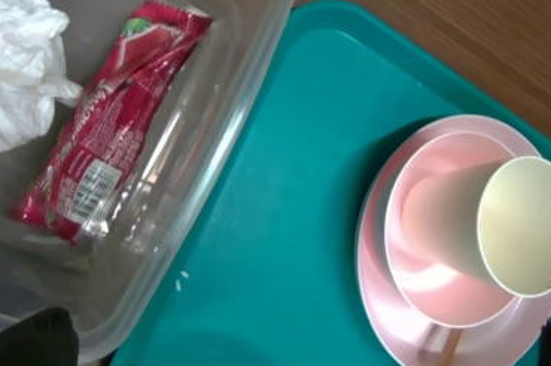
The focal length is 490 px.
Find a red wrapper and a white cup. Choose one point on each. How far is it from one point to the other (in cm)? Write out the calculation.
Red wrapper: at (97, 148), depth ~ 24.3 cm
White cup: at (489, 213), depth ~ 25.1 cm
Difference in the image plane ~ 20.3 cm
Depth difference = 25.1 - 24.3 = 0.8 cm
Total distance = sqrt(difference in the image plane**2 + depth difference**2) = sqrt(20.3**2 + 0.8**2) = 20.3 cm
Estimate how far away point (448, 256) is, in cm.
27.8
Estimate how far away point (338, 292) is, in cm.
31.7
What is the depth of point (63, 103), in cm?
23.6
